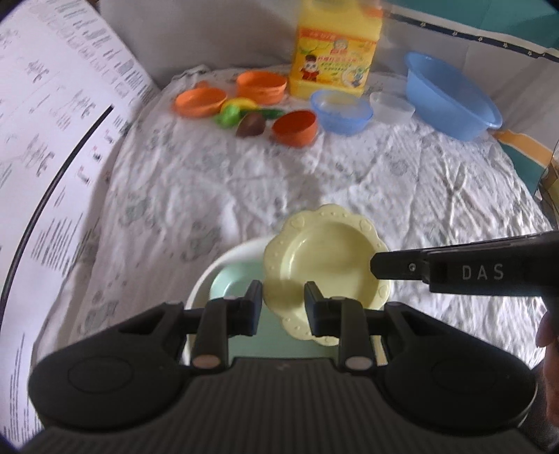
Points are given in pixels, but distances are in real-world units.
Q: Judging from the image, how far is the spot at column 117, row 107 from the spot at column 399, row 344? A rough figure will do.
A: 0.54 meters
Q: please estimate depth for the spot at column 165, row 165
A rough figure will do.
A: 0.33 meters
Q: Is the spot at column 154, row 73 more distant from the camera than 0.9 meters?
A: No
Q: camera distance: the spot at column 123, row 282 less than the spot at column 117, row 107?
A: Yes
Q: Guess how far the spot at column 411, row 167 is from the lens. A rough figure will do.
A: 0.38 meters
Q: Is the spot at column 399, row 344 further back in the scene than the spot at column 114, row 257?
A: No
